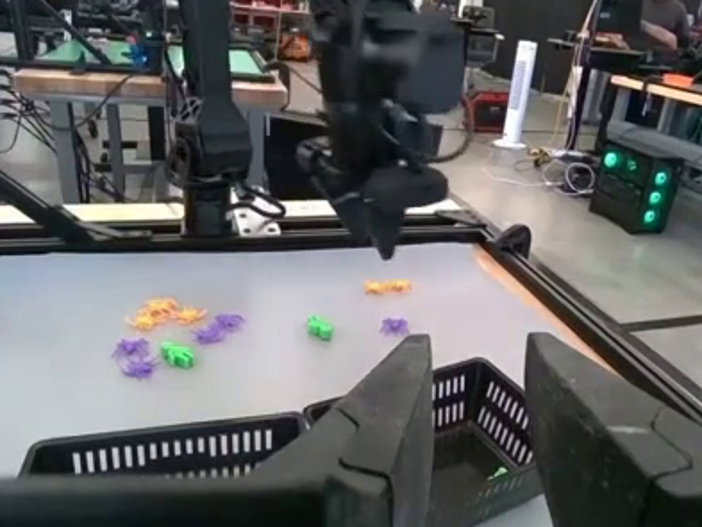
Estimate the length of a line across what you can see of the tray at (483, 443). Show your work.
True size ≈ 11.9 cm
Opposite edges: (482, 521), (490, 362)
Size in pixels = √((490 − 482)² + (521 − 362)²) = 159 px
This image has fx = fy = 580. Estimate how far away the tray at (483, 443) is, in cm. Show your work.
Depth = focal length × true size ÷ size in pixels = 580 × 11.9 ÷ 159 = 43.4 cm
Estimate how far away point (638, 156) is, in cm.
344.0
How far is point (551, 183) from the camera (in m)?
4.32
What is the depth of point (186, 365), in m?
0.50
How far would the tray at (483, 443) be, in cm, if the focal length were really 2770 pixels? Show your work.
Depth = focal length × true size ÷ size in pixels = 2770 × 11.9 ÷ 159 = 207.3 cm
